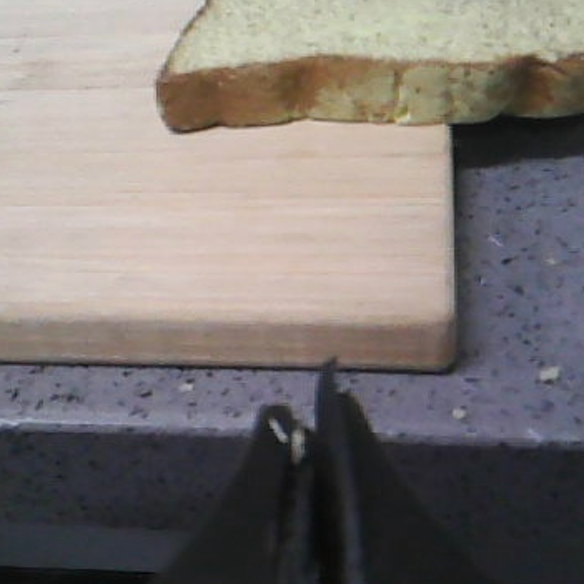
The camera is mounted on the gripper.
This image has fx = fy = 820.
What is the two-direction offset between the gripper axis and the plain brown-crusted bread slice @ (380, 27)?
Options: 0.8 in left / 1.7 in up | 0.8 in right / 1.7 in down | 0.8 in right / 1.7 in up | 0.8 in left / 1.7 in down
0.8 in right / 1.7 in up
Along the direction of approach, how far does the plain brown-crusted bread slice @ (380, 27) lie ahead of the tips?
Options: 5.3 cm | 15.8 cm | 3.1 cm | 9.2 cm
15.8 cm
